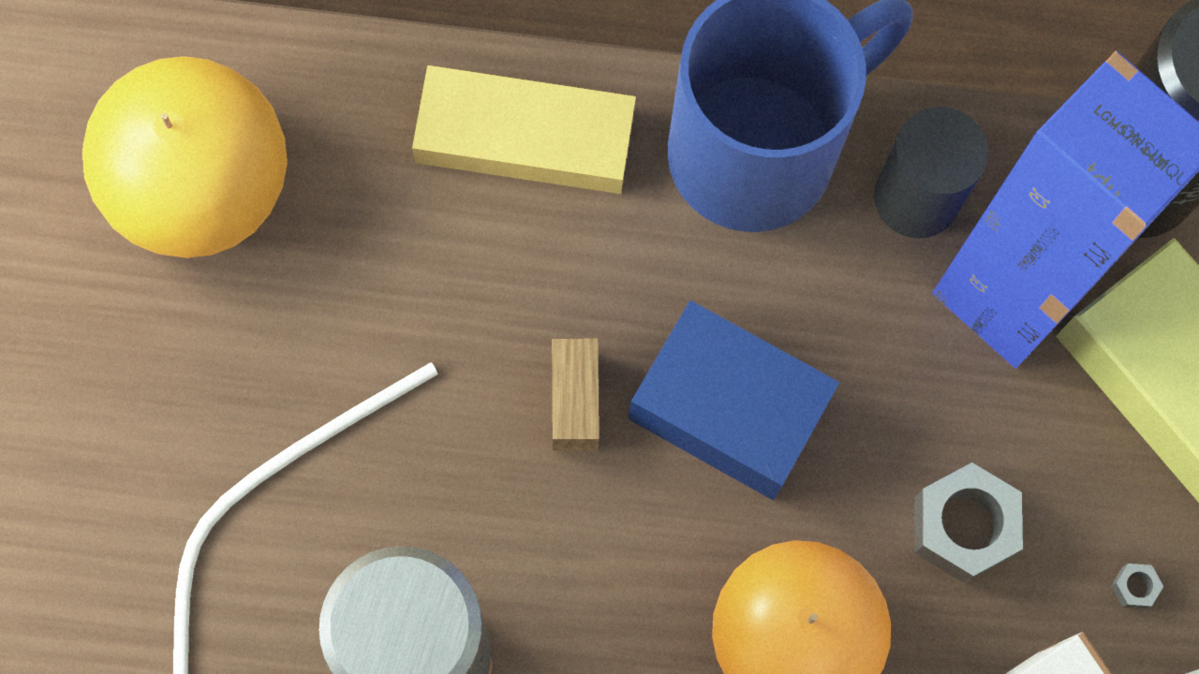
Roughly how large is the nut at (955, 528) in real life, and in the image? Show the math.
True size ≈ 4.7 cm
Endpoints: (914, 551), (1021, 493)
Apparent size = √((1021 − 914)² + (551 − 493)²) = 122 px
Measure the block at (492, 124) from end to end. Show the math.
True size ≈ 8.6 cm
Endpoints: (419, 113), (627, 145)
Apparent size = √((627 − 419)² + (145 − 113)²) = 210 px
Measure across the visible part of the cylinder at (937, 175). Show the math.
True size ≈ 3.4 cm
Endpoints: (890, 152), (970, 192)
Apparent size = √((970 − 890)² + (192 − 152)²) = 89 px
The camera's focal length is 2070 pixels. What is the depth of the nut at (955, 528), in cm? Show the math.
Depth = focal length × true size / apparent size = 2070 × 4.7 / 122 = 79.7 cm
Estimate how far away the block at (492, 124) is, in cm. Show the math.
Depth = focal length × true size / apparent size = 2070 × 8.6 / 210 = 84.8 cm
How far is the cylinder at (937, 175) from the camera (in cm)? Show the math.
Depth = focal length × true size / apparent size = 2070 × 3.4 / 89 = 79.1 cm
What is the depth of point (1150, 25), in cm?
186.8
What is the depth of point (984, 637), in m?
0.812
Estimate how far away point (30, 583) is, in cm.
80.9
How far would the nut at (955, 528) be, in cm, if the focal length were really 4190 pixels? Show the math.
Depth = focal length × true size / apparent size = 4190 × 4.7 / 122 = 161.4 cm
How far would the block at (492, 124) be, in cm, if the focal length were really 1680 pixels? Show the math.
Depth = focal length × true size / apparent size = 1680 × 8.6 / 210 = 68.8 cm
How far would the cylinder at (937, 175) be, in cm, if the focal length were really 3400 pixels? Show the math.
Depth = focal length × true size / apparent size = 3400 × 3.4 / 89 = 129.9 cm
